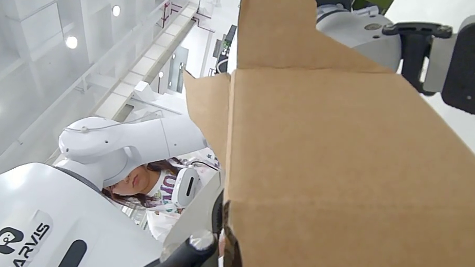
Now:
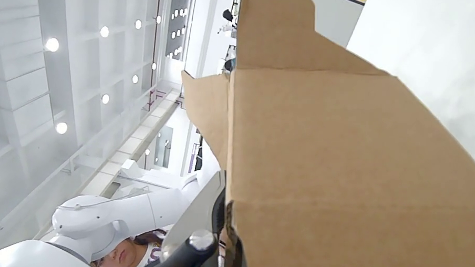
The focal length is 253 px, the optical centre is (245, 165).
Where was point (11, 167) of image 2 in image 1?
[25, 83]
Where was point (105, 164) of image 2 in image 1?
[118, 84]
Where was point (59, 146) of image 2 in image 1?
[70, 62]
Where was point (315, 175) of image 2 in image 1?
moved
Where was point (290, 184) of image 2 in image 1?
moved
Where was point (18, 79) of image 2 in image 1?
out of view
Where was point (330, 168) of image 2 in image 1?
moved
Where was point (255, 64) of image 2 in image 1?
moved
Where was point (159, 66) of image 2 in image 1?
out of view
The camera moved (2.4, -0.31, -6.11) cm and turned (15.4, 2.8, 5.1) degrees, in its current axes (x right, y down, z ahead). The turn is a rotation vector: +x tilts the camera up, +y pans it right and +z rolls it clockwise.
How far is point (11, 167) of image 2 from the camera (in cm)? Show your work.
In image 1: (25, 83)
Lens distortion: too large to triangulate
Depth ≈ 396.4 cm
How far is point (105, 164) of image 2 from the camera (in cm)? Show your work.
In image 1: (118, 84)
Lens distortion: small
With the camera's turn undone = (118, 84) rotated by (-15.4, -2.8, -5.1) degrees = (104, 165)
Parallax in x = 104 - 105 = -1 px, too small to triangulate
Depth ≈ 555.3 cm
